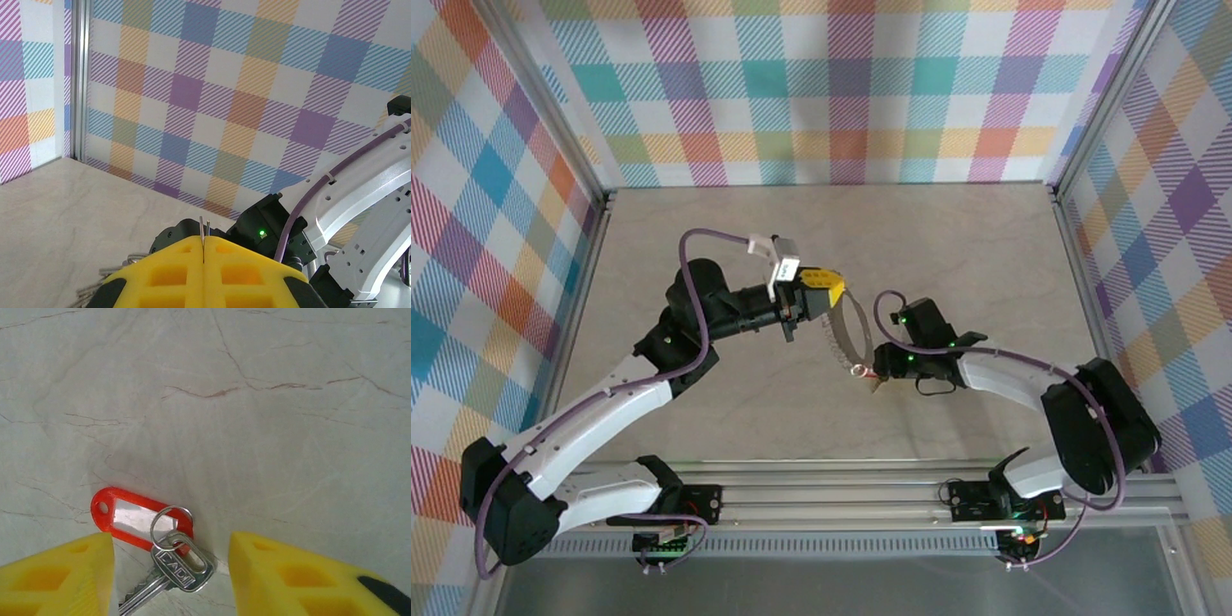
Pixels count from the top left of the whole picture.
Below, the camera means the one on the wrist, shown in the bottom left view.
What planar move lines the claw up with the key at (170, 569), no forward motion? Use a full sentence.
Centering the claw on the key at (170, 569) means moving it 0.1 centimeters to the right and 3.0 centimeters down.
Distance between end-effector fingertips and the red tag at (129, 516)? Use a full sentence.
The red tag at (129, 516) lies roughly 4.0 centimeters from the fingertips.
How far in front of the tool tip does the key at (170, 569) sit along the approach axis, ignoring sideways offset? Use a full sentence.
For the fingertips to be even with the key at (170, 569), the arm must advance 1.7 centimeters.
